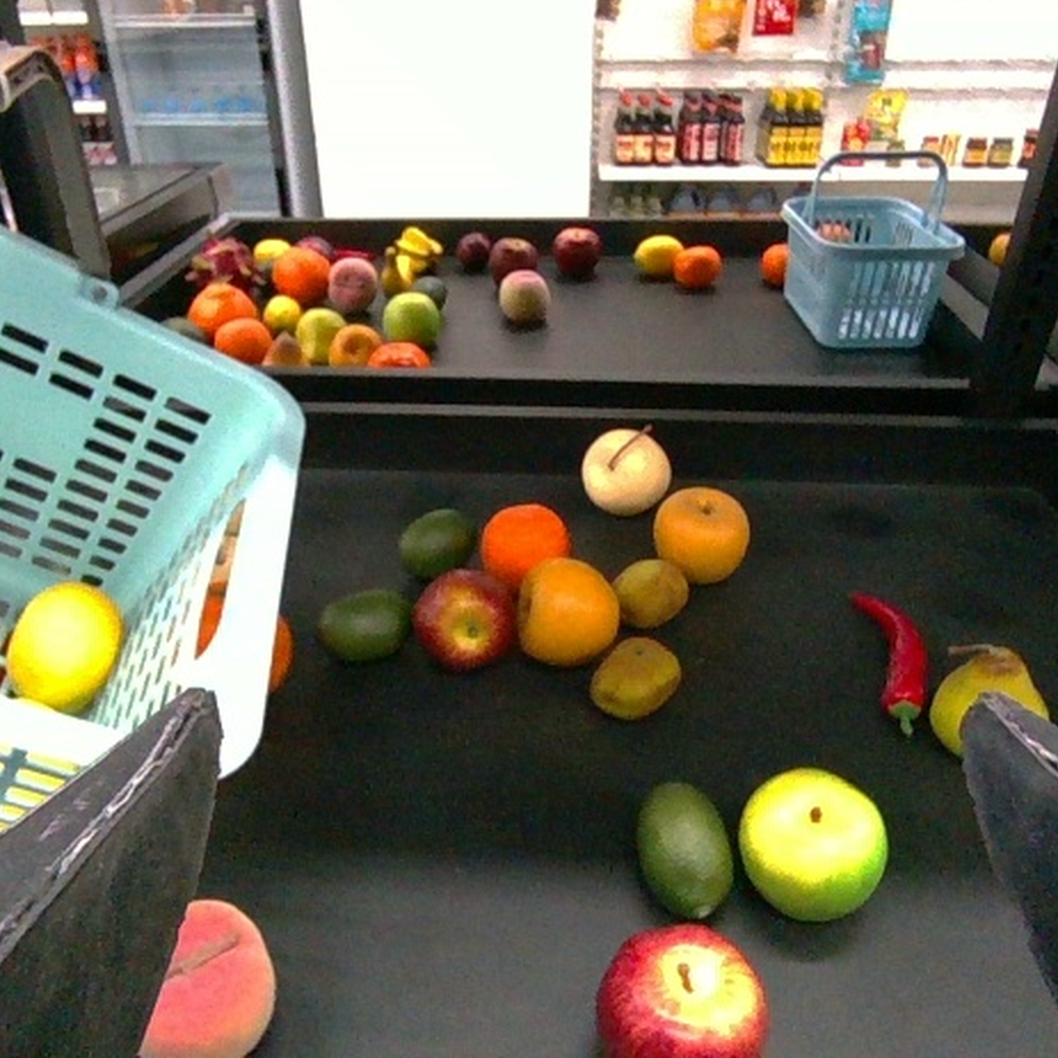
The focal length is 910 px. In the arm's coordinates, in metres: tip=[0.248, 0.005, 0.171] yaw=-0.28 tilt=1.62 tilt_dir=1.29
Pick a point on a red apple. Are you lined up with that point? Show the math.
Red apple: pixel (684, 995)
Where the gripper would land, going straight down: below the image
Offset right in the image ≈ 0.063 m
Offset up in the image ≈ 0.195 m
Image right, in the arm's axes = (cos(yaw), sin(yaw)) = (cos(-0.28), sin(-0.28)) = (0.961, -0.276)
Image up, in the arm's axes = (-sin(yaw), cos(yaw)) = (0.276, 0.961)
Move = offset right × image right + offset up × image up = 0.063 × (0.961, -0.276) + 0.195 × (0.276, 0.961) = (0.114, 0.170) m
New position = tip + move = (0.248, 0.005) + (0.114, 0.170) = (0.362, 0.175) m
Length of the move = √(0.114² + 0.170²) = 0.205 m
Lined up (within 0.02 m)? 0.205 ≥ 0.02, so no
